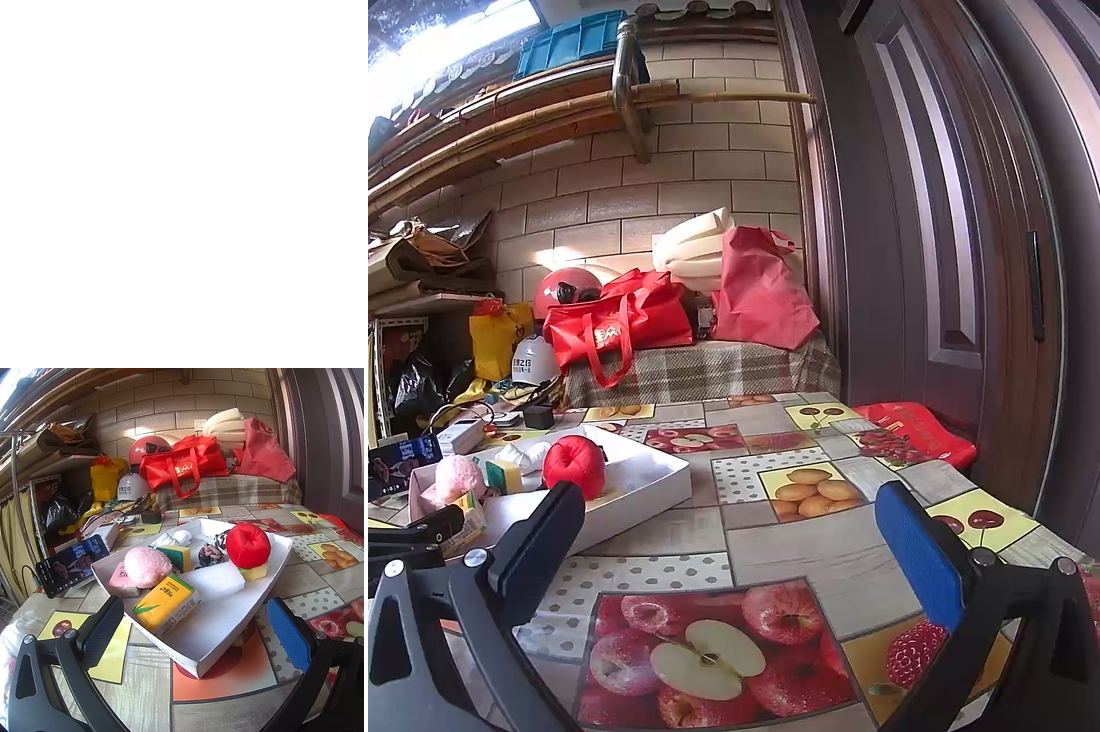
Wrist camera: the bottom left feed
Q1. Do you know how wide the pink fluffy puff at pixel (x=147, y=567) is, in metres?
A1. 0.058 m

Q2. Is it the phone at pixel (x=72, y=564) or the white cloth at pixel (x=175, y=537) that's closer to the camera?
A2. the phone

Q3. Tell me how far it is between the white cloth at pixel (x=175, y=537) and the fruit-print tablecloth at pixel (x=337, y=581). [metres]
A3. 0.343 m

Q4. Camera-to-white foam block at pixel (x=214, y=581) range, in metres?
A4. 0.233 m

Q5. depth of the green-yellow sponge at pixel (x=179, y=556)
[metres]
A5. 0.272 m

